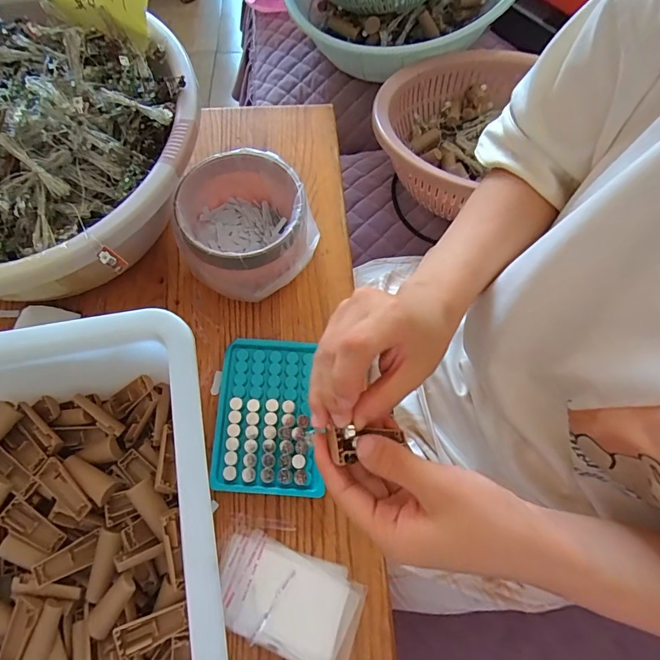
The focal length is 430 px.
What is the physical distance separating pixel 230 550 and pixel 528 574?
22.0 cm

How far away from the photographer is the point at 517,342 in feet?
1.015

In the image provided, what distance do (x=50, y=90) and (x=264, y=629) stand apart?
453mm

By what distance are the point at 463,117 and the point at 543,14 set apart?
237 millimetres

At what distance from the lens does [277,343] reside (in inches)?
15.75

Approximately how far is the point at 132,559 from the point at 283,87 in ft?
2.184

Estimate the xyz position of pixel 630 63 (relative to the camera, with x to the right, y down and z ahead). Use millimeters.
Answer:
(163, -148, 251)

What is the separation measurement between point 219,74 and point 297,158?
1141 millimetres

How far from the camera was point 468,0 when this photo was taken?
619mm

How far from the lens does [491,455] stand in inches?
14.36

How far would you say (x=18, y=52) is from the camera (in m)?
0.341

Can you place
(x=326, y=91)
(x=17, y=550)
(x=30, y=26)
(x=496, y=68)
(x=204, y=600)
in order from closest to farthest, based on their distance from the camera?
(x=204, y=600)
(x=17, y=550)
(x=30, y=26)
(x=496, y=68)
(x=326, y=91)

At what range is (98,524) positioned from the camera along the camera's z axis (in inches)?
12.44

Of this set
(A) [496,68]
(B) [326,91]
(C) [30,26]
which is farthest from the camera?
(B) [326,91]

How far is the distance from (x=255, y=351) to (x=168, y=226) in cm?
16.3

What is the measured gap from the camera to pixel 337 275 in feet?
1.458

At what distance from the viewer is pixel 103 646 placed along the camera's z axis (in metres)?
0.291

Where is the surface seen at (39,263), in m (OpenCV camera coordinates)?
(-0.211, -0.048, 0.279)

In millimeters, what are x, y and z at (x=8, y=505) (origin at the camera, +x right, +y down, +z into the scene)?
(-243, 131, 298)

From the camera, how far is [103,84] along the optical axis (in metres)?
0.345

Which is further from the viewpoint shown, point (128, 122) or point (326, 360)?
point (128, 122)

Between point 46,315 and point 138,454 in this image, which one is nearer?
point 138,454

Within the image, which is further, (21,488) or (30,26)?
(30,26)
